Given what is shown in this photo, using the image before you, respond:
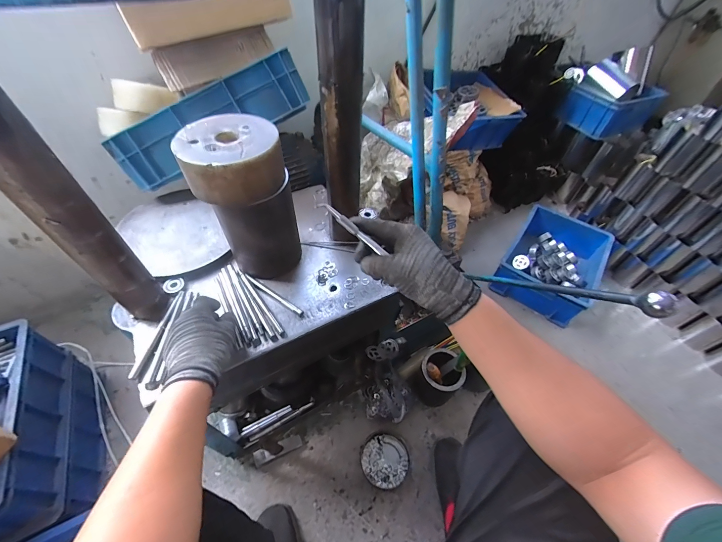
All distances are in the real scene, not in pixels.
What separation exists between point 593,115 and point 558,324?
88.3 cm

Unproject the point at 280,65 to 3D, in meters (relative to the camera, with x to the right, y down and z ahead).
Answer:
(-0.172, -0.440, 0.665)

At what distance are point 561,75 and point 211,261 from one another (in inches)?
61.34

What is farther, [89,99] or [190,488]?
[89,99]

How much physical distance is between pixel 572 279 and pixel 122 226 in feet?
4.237

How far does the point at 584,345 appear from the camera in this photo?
40.12 inches

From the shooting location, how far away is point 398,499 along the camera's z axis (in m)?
0.748

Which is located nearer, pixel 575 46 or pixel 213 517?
pixel 213 517

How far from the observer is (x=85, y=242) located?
0.406 metres

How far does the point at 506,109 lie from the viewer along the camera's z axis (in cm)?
119.4

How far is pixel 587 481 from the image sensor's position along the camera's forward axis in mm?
323

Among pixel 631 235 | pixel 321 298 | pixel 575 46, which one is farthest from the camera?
pixel 575 46

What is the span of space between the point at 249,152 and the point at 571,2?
1758 mm

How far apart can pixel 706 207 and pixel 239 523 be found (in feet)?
4.622

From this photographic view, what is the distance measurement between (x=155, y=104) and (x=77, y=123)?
27.3 centimetres

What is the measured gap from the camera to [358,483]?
30.05 inches

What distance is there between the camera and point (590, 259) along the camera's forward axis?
3.808ft

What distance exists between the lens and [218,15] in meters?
0.637

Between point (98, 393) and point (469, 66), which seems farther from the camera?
point (469, 66)

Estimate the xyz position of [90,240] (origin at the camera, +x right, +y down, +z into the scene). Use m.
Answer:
(-0.357, -0.040, 0.409)

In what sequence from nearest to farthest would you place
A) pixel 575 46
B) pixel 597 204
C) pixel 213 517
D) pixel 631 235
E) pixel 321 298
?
pixel 213 517 < pixel 321 298 < pixel 631 235 < pixel 597 204 < pixel 575 46

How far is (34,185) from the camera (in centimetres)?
34.4

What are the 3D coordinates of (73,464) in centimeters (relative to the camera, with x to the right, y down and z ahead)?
(-62.7, 42.1, 67.5)
